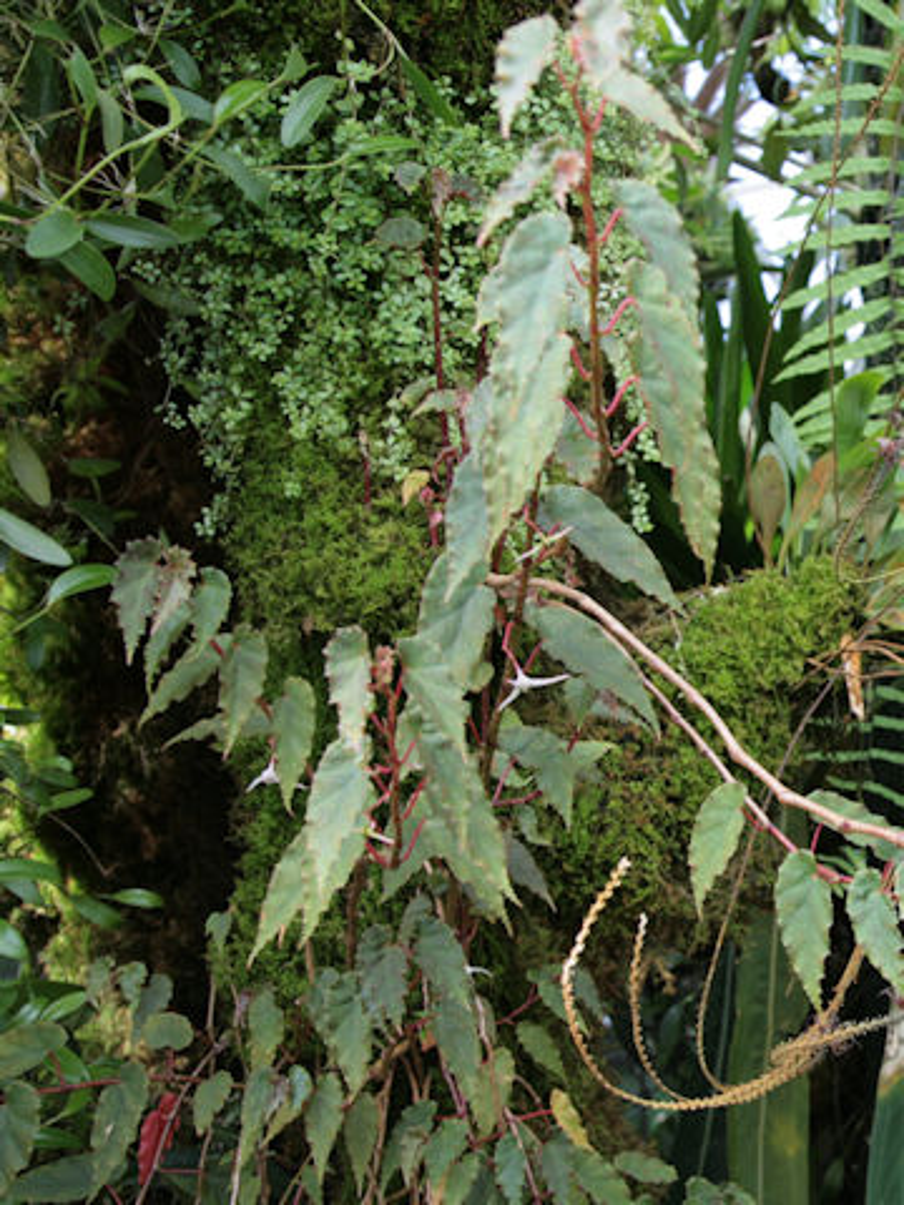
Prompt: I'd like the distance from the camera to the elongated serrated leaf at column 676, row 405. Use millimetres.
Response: Looks like 636 millimetres.

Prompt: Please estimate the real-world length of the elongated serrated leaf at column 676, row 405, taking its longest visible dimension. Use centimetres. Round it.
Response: 12 centimetres end to end.

